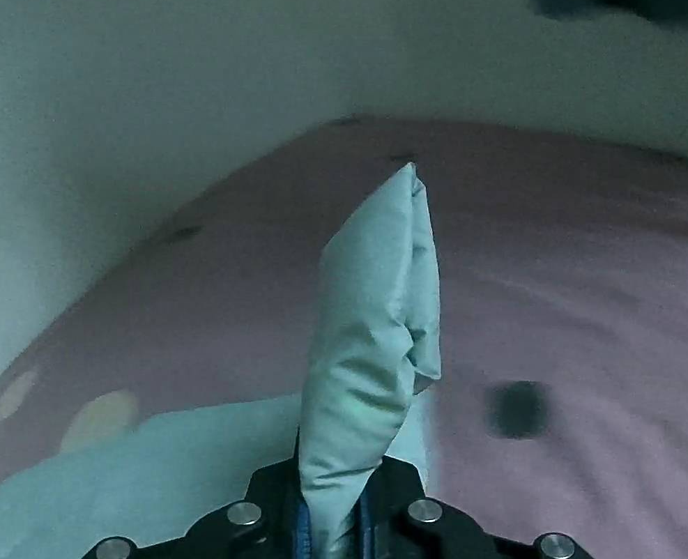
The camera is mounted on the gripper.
Estimate the distance from the camera to the point at (664, 431). Answer in inches.
Estimated at 7.1 inches.
Estimate the true distance between the point at (73, 46) and the point at (676, 412). Answer in inches.
approx 33.2 inches
Can you tell how far the point at (271, 39) is from the camera? Answer in inches.
About 27.8 inches.
Q: distance between the point at (578, 118) and the point at (664, 431)? Answer in inches.
~17.4 inches
the point at (73, 46) vs the point at (514, 201), which is further away
The point at (73, 46).
I'm wondering how far the point at (271, 39) is from the point at (514, 201). Answer in inches.
About 22.1 inches apart.
Farther one, the point at (102, 385) or the point at (676, 412)?
The point at (102, 385) is the farther one.
